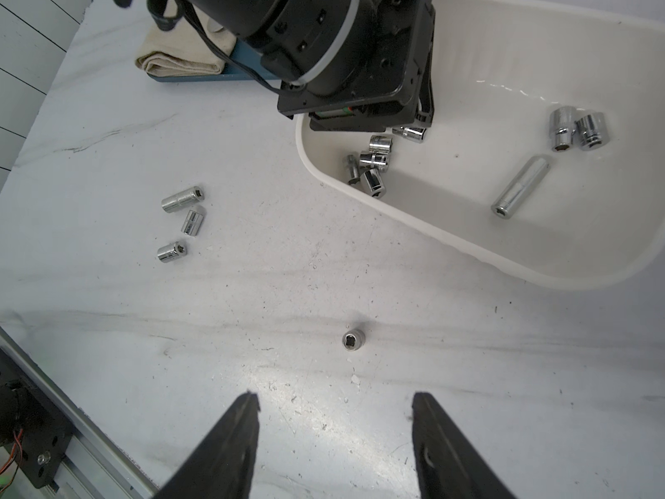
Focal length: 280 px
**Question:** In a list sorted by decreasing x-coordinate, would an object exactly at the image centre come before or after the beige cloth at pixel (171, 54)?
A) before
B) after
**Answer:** A

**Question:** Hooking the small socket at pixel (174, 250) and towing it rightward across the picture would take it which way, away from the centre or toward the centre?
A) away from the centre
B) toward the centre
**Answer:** B

